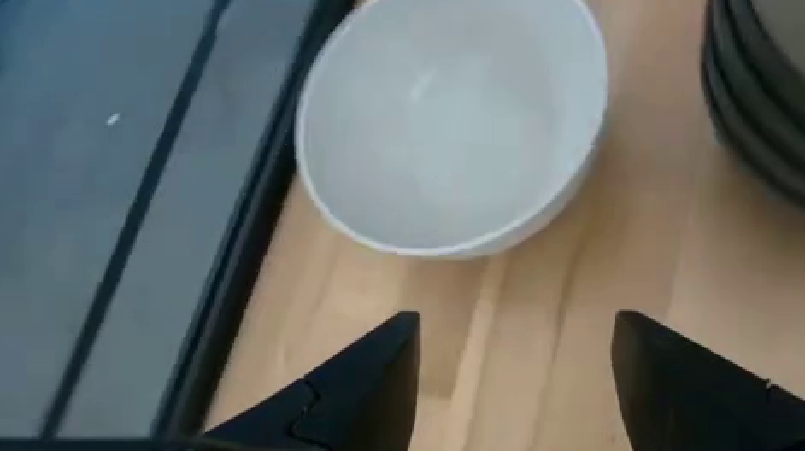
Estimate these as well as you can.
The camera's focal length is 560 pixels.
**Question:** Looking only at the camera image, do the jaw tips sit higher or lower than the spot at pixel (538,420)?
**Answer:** Higher.

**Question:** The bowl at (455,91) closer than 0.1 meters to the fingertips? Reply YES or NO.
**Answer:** NO.

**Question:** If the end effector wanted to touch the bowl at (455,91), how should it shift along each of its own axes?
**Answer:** Left: 0.020 meters, then up: 0.027 meters, then forward: 0.236 meters.

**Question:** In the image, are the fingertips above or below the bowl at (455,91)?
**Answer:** Below.

